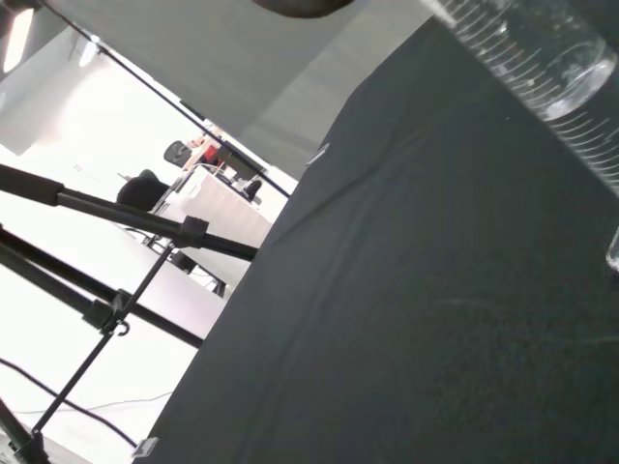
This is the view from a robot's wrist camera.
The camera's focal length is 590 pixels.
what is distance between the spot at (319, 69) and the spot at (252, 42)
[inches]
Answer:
9 inches.
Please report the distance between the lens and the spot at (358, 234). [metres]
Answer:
0.45 metres.
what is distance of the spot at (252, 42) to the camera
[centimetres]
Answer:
191 centimetres.
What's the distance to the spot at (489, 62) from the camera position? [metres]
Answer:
0.17 metres.
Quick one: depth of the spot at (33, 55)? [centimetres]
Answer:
633 centimetres.
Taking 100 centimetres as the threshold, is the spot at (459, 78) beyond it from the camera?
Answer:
Nope.
